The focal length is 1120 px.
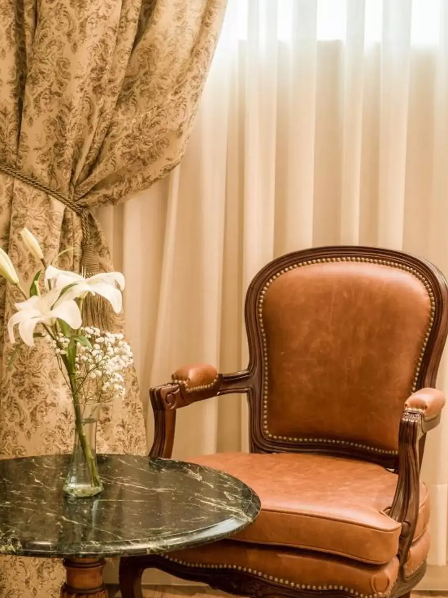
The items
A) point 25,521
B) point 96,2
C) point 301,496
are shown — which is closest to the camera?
point 25,521

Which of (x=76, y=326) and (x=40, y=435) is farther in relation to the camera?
(x=40, y=435)

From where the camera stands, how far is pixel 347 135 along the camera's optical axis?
315 centimetres

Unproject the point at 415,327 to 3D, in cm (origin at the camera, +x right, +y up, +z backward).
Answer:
(48, -7, -284)

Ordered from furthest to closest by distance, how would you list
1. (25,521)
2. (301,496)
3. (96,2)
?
(96,2) > (301,496) > (25,521)

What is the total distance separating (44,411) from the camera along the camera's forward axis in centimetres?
295

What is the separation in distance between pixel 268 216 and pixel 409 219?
0.41m

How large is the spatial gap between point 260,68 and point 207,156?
0.94ft

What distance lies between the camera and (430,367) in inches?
111

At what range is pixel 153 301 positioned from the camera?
3.24 metres

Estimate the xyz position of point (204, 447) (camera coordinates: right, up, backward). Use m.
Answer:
(-0.06, -0.43, -3.24)

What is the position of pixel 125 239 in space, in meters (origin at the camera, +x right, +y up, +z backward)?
(-0.28, 0.17, -3.20)

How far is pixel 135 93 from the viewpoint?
9.95 feet

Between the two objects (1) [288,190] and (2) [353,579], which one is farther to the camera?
(1) [288,190]

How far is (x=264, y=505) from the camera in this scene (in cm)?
240

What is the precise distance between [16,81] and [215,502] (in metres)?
1.39

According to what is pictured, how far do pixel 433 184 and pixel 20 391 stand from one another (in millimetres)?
1289

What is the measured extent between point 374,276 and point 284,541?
84 centimetres

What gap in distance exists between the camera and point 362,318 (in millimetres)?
2906

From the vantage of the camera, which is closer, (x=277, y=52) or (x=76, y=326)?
(x=76, y=326)

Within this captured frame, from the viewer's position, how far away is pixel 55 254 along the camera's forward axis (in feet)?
9.82

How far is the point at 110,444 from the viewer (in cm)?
306

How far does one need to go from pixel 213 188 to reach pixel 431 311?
730 mm
